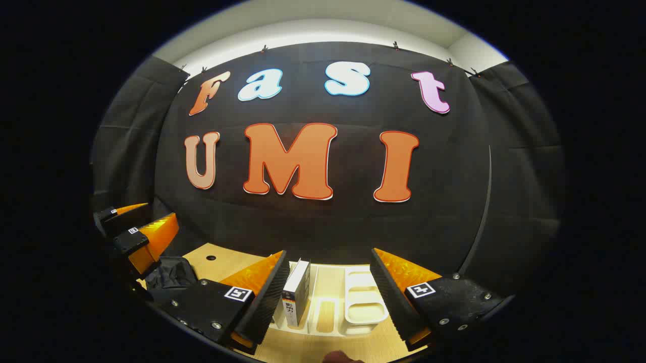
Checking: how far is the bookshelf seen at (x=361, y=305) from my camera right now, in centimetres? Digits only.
26.5
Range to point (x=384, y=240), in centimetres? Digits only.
61.9
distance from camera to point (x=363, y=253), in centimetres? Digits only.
64.0
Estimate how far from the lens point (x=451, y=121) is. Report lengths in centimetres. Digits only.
52.2
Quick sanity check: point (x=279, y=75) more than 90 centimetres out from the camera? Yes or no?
No
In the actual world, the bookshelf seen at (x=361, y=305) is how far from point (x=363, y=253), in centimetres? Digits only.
38.6
